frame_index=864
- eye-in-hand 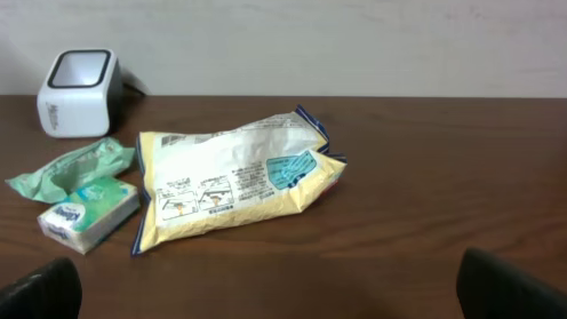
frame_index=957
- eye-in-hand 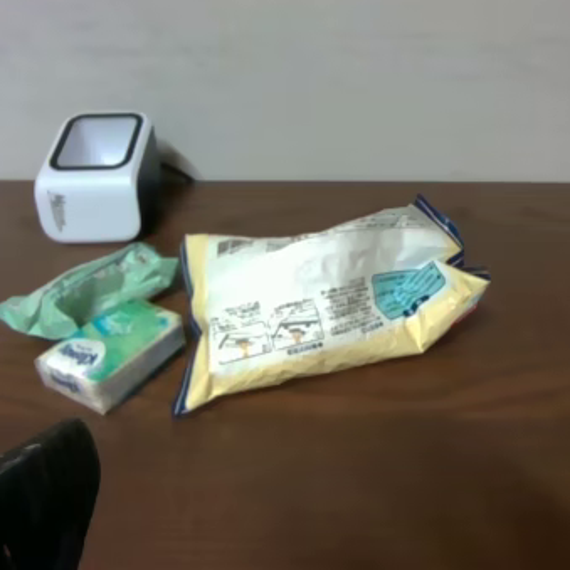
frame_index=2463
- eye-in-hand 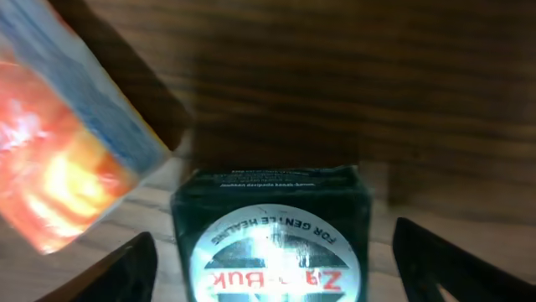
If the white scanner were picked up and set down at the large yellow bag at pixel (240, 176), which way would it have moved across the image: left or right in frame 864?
right
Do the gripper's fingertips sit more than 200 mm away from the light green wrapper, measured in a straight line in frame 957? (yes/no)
yes
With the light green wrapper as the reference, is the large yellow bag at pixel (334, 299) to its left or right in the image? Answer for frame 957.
right
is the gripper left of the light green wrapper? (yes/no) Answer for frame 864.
no
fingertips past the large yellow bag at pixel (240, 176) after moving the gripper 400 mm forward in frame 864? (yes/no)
yes
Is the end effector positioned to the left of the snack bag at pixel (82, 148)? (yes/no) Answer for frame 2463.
no
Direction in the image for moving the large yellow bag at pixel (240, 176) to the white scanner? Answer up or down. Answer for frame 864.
up
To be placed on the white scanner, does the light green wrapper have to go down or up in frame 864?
up
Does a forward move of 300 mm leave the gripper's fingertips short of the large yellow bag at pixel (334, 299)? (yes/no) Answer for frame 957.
no
